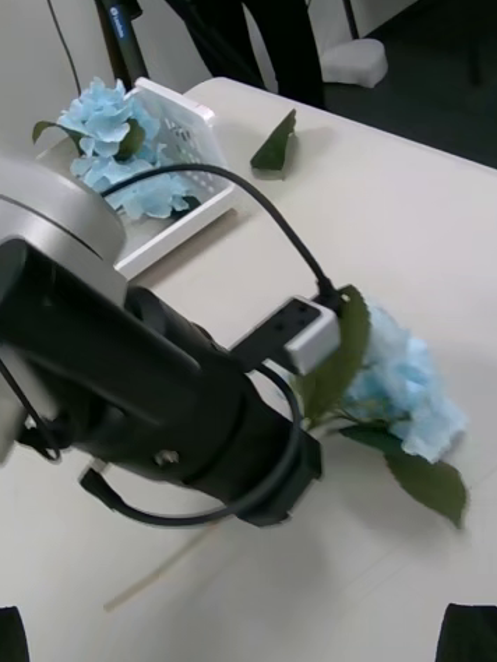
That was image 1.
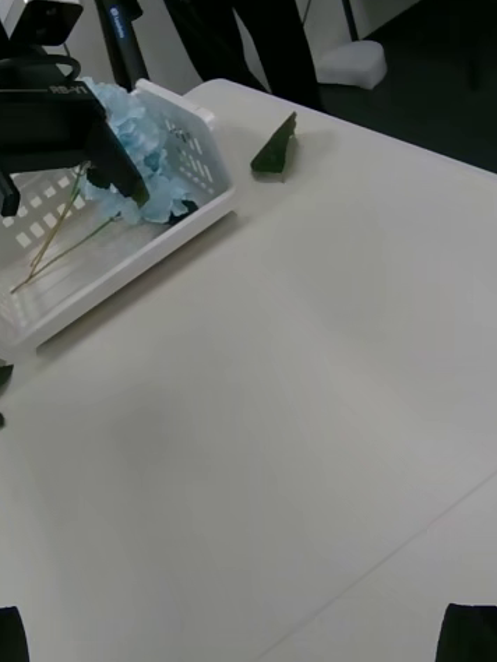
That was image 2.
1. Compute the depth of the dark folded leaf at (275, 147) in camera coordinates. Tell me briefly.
Depth: 71.3 centimeters.
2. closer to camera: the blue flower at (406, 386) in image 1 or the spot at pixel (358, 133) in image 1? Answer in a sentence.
The closer one is the blue flower at (406, 386) in image 1.
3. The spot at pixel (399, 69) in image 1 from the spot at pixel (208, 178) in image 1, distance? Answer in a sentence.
It comes to 191.1 centimeters.
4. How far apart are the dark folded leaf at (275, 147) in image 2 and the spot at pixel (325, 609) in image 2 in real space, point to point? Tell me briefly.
Somewhere around 55.3 centimeters.
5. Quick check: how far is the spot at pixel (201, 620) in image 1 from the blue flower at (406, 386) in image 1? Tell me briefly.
approx 21.2 centimeters
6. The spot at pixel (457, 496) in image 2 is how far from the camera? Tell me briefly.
36.5 centimeters, roughly.
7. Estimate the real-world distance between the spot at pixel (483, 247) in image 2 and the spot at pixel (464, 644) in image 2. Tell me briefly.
Close to 46.2 centimeters.
